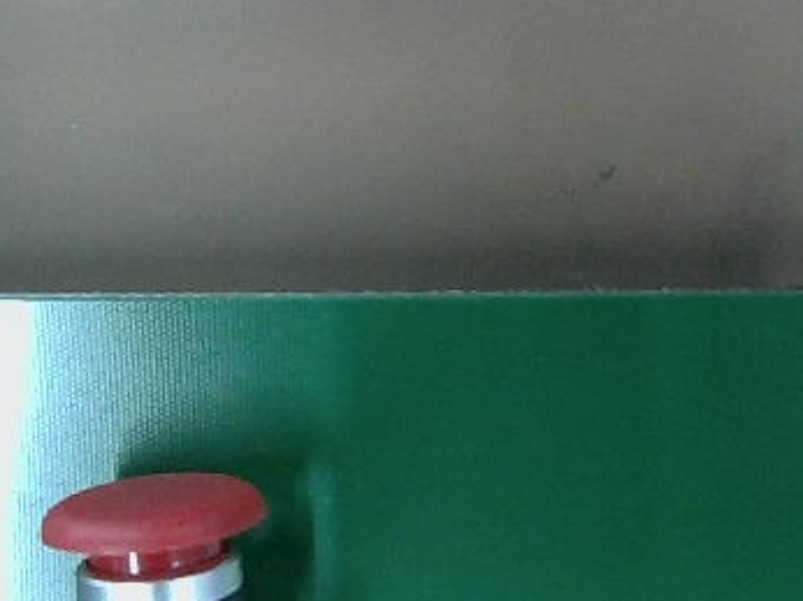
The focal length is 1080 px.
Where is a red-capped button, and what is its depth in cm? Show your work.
Position in the image: (152, 527)
Edges: (42, 526), (249, 526)
Size in pixels = 249 - 42 = 207 px
Real size: about 3.6 cm
Distance = focal length * real size / size in pixels = 1080 * 3.6 / 207 = 18.8 cm
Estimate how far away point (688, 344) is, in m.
0.20
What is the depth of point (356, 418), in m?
0.20
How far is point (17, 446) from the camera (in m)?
0.21
